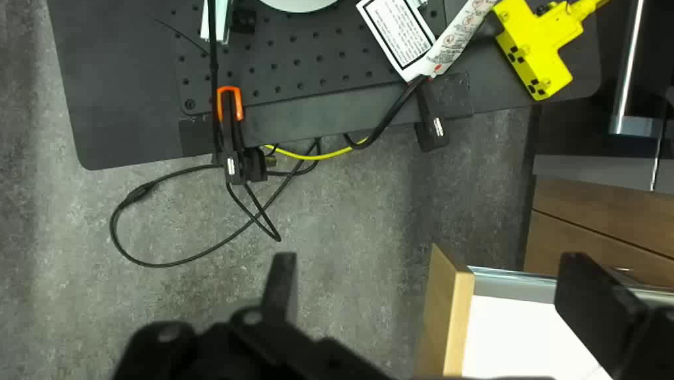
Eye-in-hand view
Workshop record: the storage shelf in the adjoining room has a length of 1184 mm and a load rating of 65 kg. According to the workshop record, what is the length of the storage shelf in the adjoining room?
1184 mm

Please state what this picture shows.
The picture shows a downward view of a black work surface with cables and a bright yellow object, above a gray floor and beside wooden cabinetry.

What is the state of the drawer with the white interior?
Pulled open

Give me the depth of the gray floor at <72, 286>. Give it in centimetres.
139.6 cm

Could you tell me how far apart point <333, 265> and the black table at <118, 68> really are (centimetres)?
85.3 cm

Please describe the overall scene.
A black surface with a perforated panel occupies the upper part of the view, with black cables hanging from its edge and a bright yellow object near its right side. Below it is a mottled gray floor, and wood-fronted drawers stand on the right, one of them with a white interior. Dark parts, probably belonging to the gripper, appear along the lower edge.

